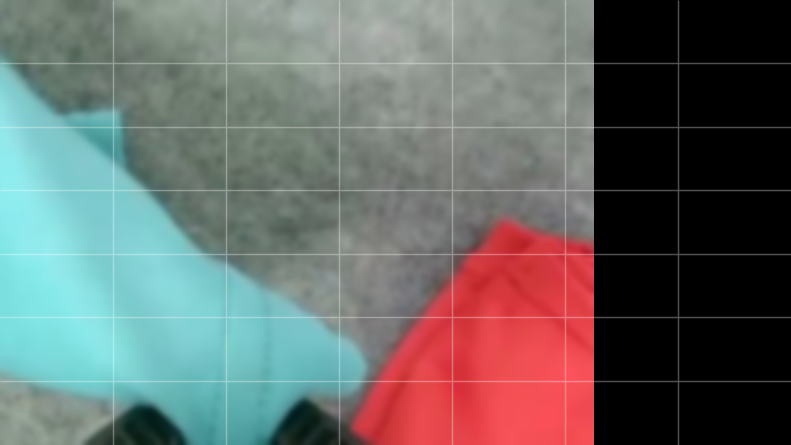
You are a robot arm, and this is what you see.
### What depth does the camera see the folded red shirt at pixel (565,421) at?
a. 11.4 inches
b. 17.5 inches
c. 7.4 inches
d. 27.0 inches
a

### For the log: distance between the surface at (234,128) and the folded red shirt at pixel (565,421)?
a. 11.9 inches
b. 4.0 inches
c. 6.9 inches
c

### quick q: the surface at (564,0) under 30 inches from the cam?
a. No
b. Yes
b

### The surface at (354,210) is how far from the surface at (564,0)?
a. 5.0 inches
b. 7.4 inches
a

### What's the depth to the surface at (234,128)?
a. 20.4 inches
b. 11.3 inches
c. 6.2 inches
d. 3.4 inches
b

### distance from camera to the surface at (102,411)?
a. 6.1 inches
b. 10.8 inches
b

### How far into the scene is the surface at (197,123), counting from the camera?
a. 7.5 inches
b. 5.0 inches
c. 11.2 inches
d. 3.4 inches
c

